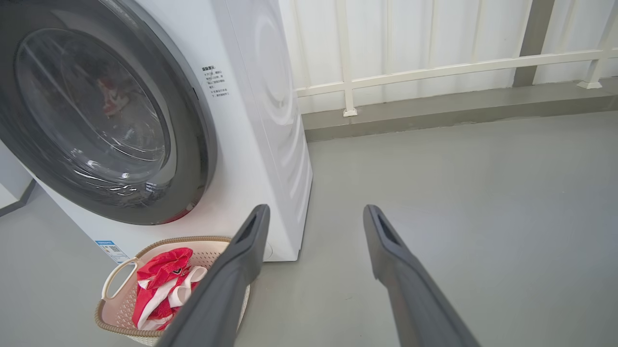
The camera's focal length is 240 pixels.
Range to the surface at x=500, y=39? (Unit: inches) Approximately 42.9in.
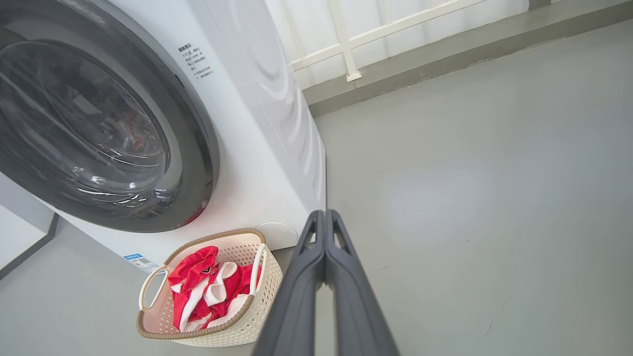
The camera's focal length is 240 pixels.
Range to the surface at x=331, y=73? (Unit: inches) Approximately 52.7in.
